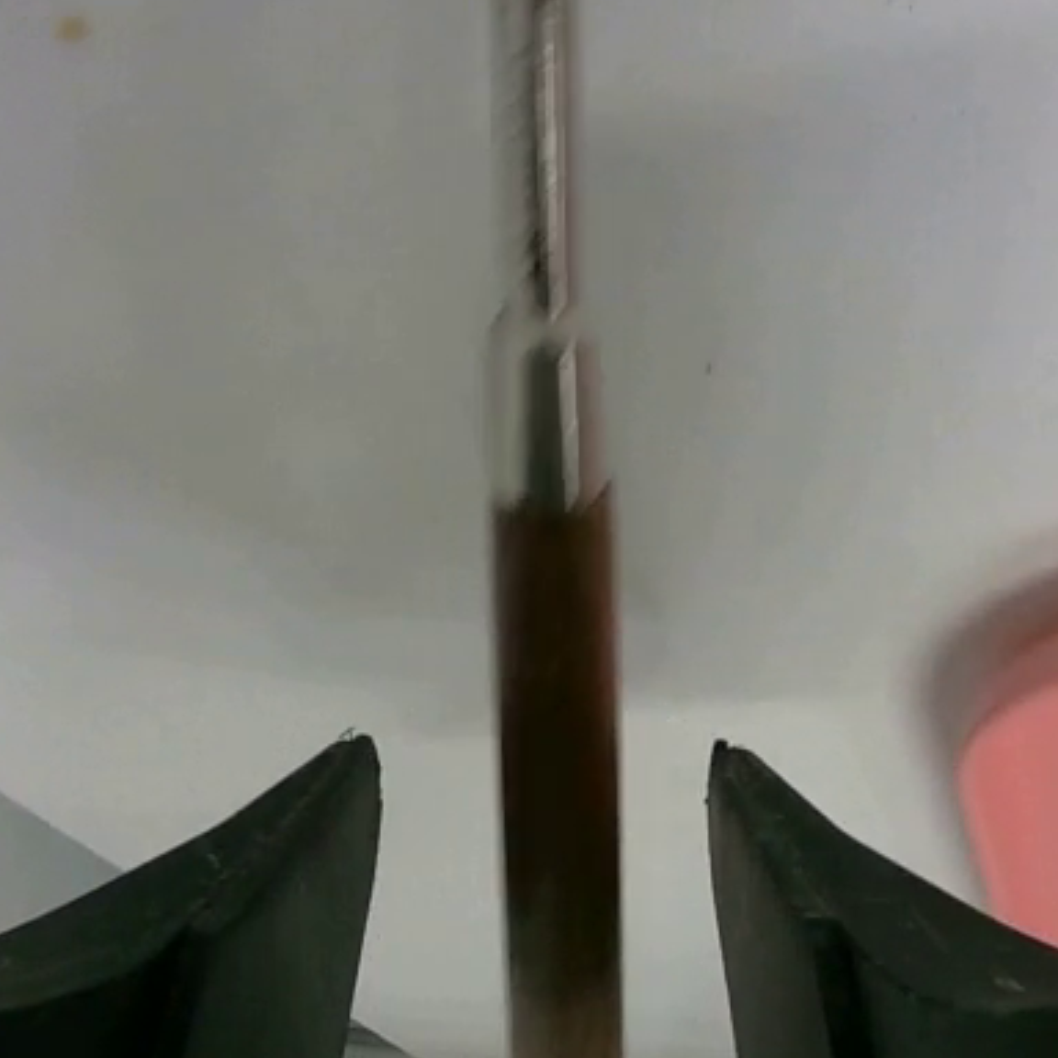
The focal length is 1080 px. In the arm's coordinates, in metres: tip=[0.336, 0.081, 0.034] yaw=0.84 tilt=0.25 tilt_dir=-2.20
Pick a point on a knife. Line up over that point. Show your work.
Knife: at (560, 965)
Where the gripper would land: (586, 626)
Gap right in the image ~ 0.012 m (measured in the arm's xy plane; from this camera angle, the point appears left of the landing spot)
Gap up in the image ~ 0.021 m (measured in the arm's xy plane; from this camera angle, the point appears below the landing spot)
Image right, in the arm's axes = (cos(yaw), sin(yaw)) = (cos(0.84), sin(0.84)) = (0.667, 0.745)
Image up, in the arm's axes = (-sin(yaw), cos(yaw)) = (-0.745, 0.667)
Move = gap right * image right + gap up * image up = 0.012 * (0.667, 0.745) + 0.021 * (-0.745, 0.667) = (-0.008, 0.023) m
Goal = tip + move = (0.336, 0.081) + (-0.008, 0.023) = (0.328, 0.104) m
Distance to move = sqrt((-0.008)**2 + 0.023**2) = 0.024 m
Lined up before moving (within 0.02 m)? 0.024 >= 0.02, so no
